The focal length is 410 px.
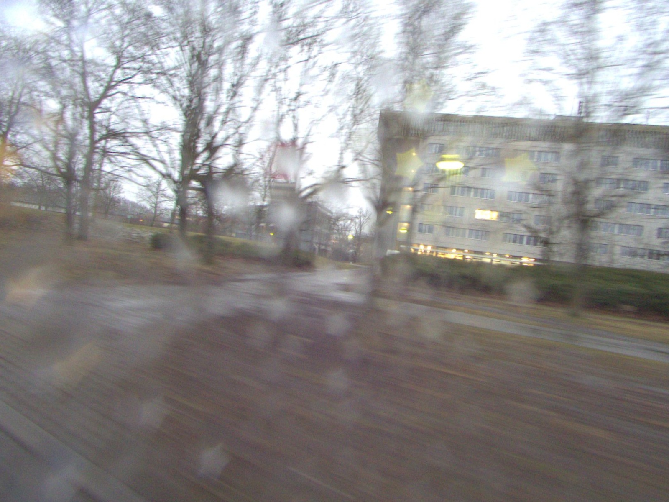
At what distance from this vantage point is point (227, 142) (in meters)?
6.14

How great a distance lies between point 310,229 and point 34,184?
17.4 m

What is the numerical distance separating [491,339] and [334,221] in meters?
4.05

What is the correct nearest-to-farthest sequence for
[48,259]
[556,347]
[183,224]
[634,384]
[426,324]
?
[634,384] < [556,347] < [426,324] < [48,259] < [183,224]

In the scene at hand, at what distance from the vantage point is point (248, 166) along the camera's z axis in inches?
246

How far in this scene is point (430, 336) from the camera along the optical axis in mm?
7522

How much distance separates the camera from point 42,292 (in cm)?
845

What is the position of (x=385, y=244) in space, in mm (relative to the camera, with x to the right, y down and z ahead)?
(759, -90, 6101)

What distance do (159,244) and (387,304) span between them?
59.0 ft

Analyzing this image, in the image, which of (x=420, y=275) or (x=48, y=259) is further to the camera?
(x=420, y=275)

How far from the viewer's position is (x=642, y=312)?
1952cm

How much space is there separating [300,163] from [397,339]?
322cm

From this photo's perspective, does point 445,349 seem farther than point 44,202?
No

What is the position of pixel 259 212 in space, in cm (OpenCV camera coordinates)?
(-115, -56, 637)

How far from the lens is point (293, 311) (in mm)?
8546

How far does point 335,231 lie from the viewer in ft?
21.0

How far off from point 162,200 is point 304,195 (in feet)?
87.8

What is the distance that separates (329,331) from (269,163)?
2849 mm

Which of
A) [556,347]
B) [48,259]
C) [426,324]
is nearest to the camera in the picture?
[556,347]

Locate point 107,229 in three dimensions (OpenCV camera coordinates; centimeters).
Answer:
(-1717, -152, 3147)

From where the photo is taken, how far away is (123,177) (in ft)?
91.5

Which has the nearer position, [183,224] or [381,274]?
[381,274]

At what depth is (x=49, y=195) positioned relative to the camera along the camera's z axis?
18.5 m
